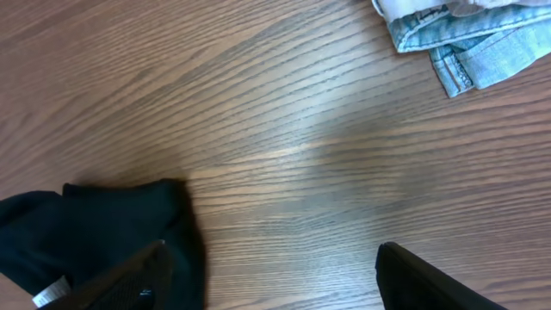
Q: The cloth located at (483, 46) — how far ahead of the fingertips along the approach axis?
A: roughly 5.8 inches
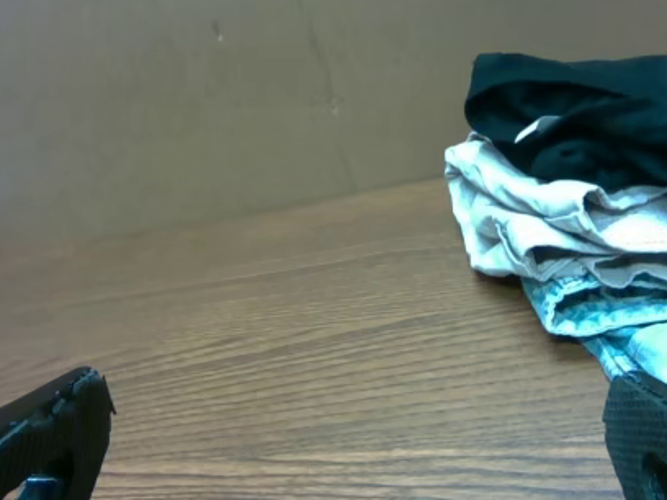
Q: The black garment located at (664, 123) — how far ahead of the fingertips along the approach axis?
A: roughly 8.8 inches
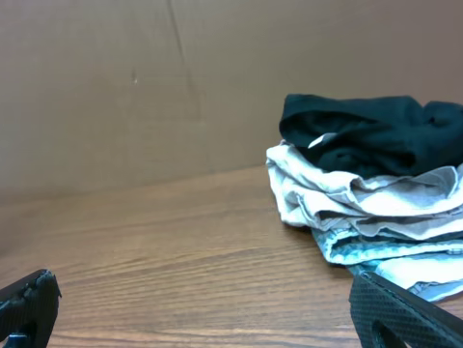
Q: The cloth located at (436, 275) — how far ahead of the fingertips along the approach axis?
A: roughly 5.6 inches
